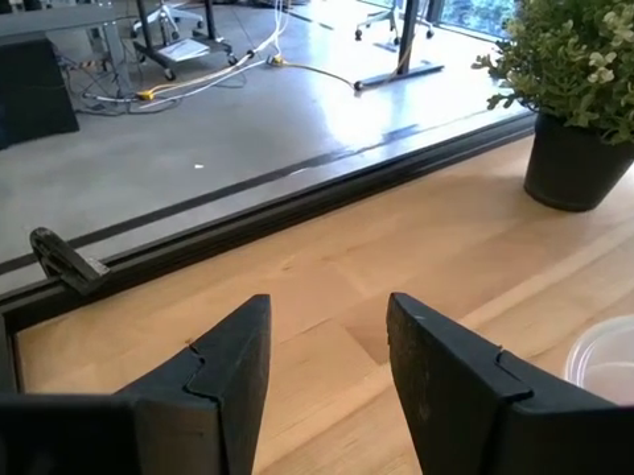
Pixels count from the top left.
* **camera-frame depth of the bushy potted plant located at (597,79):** 11.1 inches.
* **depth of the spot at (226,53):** 122.6 inches.
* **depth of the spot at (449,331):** 3.2 inches.
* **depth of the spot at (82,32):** 110.0 inches.
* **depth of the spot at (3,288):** 54.9 inches.
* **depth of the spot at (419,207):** 15.7 inches.
